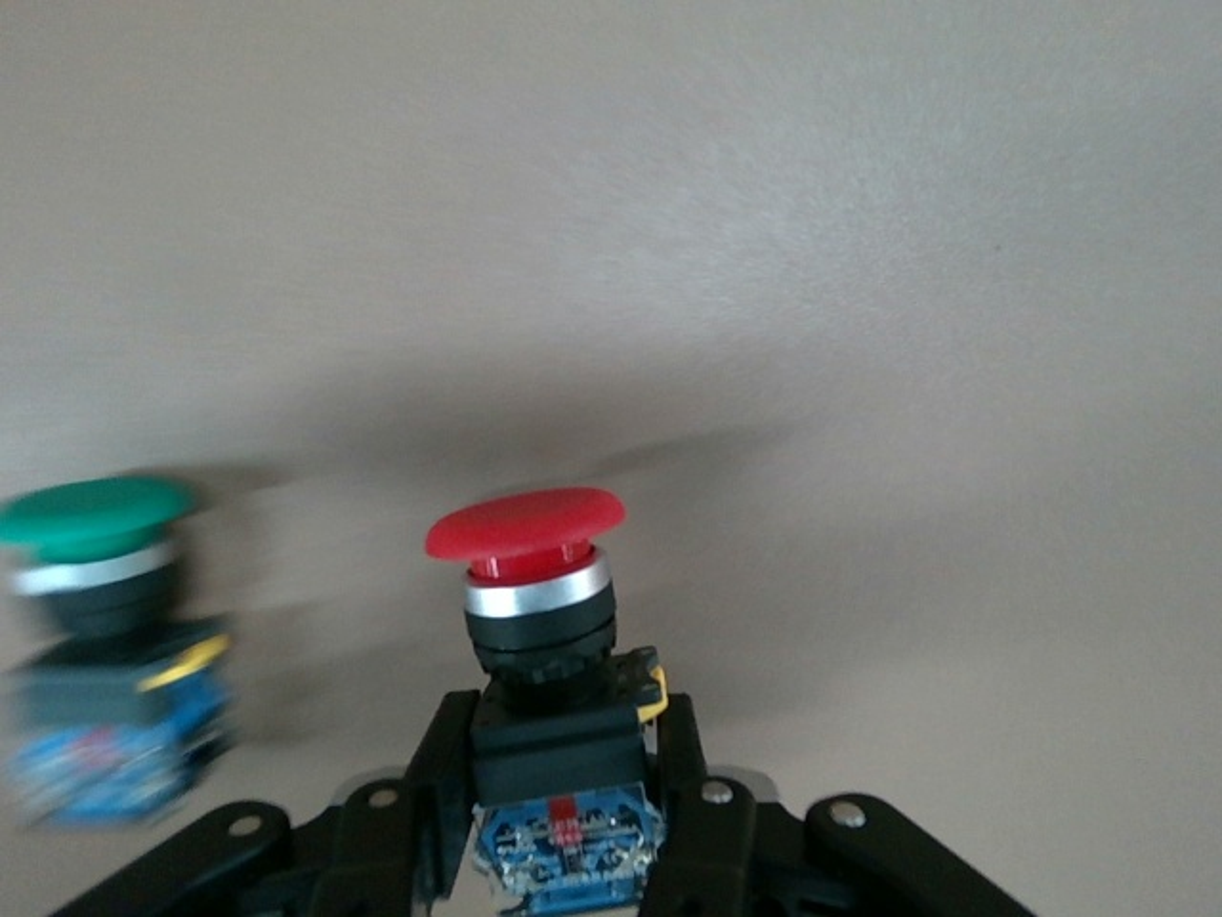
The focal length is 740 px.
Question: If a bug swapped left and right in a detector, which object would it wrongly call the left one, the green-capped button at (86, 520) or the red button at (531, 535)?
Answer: The red button

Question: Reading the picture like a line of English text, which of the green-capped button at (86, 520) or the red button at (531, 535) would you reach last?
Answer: The red button

